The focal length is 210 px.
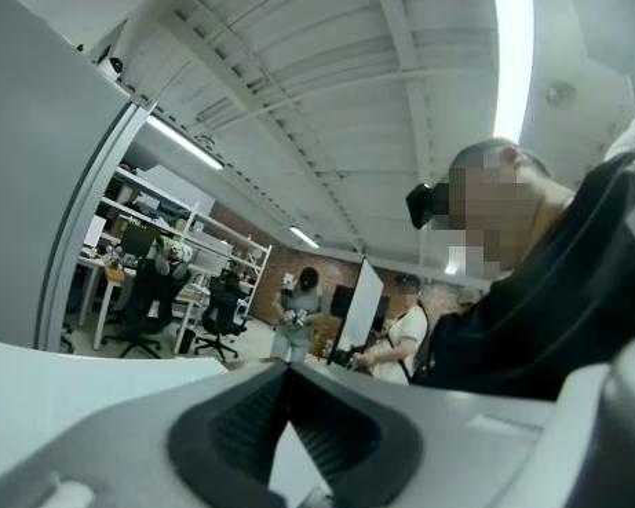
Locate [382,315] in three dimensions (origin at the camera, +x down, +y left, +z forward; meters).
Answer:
(1.287, -1.384, 4.278)

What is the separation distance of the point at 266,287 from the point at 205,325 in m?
3.125

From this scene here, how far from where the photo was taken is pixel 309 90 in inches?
62.29

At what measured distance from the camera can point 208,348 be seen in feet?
7.221

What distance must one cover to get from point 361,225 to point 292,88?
2.871 meters

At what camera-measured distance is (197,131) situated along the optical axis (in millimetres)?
2353

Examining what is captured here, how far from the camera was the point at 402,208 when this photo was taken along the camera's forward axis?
121.85 inches

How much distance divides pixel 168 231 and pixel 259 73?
2224 mm

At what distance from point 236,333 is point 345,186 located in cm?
254.6

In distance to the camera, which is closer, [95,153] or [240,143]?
[95,153]

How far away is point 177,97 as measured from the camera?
1742 millimetres

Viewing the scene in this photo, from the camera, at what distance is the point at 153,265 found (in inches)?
53.27

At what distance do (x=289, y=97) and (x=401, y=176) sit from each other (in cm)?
155.2

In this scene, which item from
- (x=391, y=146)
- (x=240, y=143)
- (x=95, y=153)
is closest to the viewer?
(x=95, y=153)

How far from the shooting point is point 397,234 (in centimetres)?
401.8

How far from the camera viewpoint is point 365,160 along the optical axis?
234.8 cm

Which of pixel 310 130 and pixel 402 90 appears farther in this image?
pixel 310 130

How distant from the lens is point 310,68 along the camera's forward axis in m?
1.361

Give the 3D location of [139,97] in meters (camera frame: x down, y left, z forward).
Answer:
(-2.065, 2.132, 1.653)

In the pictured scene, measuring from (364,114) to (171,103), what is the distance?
2.286 meters

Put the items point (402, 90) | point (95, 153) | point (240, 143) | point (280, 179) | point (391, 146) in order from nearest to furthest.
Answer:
point (95, 153) < point (402, 90) < point (391, 146) < point (240, 143) < point (280, 179)

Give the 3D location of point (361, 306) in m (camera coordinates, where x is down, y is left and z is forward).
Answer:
(0.502, -0.433, 1.988)

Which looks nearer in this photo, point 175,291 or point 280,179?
point 175,291
